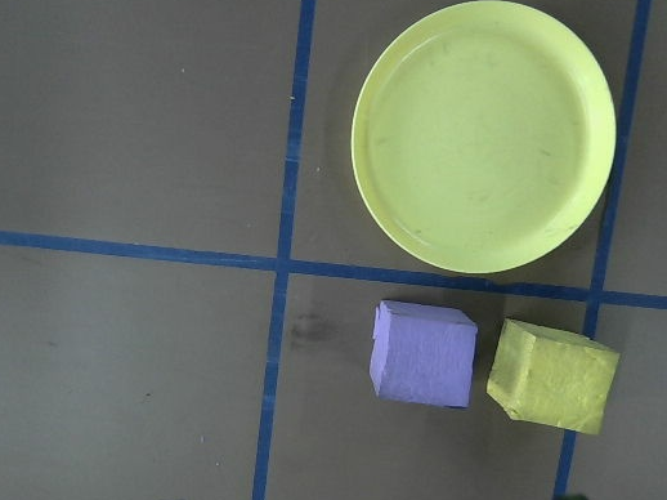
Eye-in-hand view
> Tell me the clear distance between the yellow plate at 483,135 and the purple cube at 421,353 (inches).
1.1 in
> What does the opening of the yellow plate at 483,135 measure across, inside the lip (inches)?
6.9 in
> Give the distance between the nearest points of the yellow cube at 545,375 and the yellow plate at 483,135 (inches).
1.4 in
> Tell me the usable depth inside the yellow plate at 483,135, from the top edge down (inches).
0.6 in
